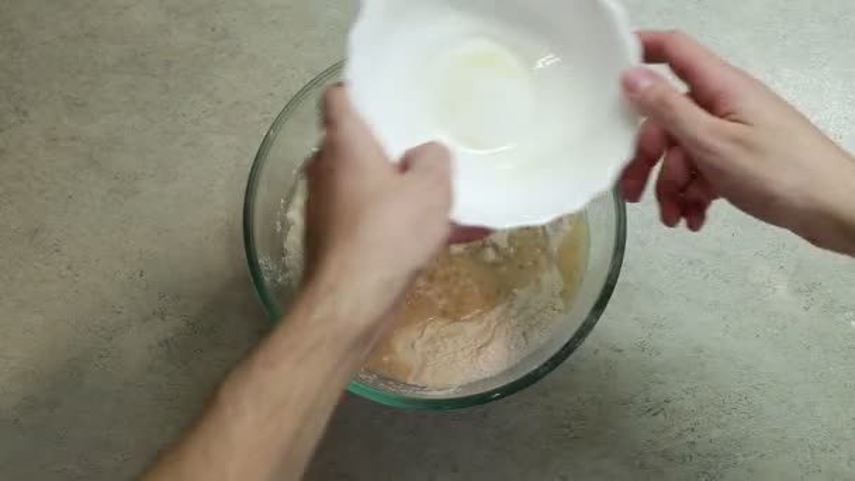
Does the glass mixing bowl at <283, 286> fit in 4.8 inches of space side to side?
Answer:
no
Tell me the distance from the camera to the glass mixing bowl at <283, 286>. Measure in inches. No need to be exact.
Answer:
33 inches
